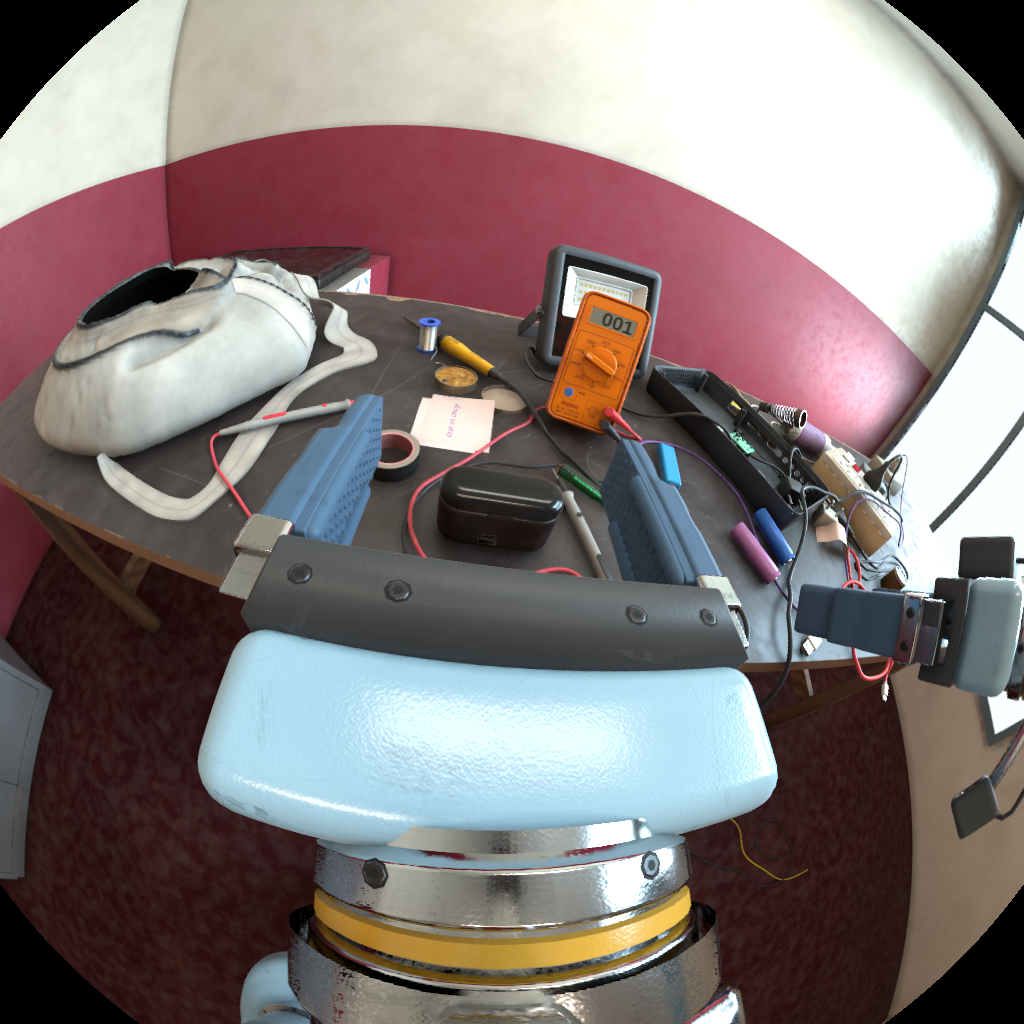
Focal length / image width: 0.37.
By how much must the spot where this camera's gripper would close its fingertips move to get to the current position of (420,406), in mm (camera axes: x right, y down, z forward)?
(-85, -77, 207)

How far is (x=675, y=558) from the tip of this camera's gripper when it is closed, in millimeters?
83

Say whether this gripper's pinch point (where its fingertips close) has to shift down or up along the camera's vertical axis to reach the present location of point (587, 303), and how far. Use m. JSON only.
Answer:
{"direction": "up", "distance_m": 0.176}

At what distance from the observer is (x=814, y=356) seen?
1224 millimetres

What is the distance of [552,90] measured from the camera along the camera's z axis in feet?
2.17

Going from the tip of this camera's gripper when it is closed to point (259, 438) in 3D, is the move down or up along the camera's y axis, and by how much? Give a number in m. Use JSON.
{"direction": "up", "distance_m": 0.039}

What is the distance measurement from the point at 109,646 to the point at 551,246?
1948 millimetres

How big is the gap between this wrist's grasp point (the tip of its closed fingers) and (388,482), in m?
0.17

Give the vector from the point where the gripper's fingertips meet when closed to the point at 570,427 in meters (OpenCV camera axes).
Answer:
(0.066, -0.061, 0.236)

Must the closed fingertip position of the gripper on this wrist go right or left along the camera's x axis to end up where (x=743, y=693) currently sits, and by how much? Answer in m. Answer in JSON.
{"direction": "right", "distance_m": 0.048}

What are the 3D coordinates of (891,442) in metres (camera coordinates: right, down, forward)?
(2.144, -0.393, 1.366)

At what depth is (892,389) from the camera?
1.21 meters

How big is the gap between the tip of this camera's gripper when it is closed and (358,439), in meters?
0.06

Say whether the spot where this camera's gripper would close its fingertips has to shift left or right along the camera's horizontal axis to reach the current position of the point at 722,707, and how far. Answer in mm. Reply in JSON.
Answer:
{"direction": "right", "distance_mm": 42}

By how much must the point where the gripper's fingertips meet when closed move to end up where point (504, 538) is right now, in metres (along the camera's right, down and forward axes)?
(0.000, 0.045, 0.105)

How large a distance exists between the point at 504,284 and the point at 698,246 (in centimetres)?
73.1

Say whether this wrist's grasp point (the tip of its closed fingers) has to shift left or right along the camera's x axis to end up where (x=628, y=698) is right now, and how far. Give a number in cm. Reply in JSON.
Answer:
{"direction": "right", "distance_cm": 2.3}

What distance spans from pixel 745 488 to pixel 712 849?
3.487 ft

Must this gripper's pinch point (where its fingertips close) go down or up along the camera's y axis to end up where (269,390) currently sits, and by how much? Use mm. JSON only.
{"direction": "up", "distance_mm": 101}

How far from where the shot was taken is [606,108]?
2.270 ft
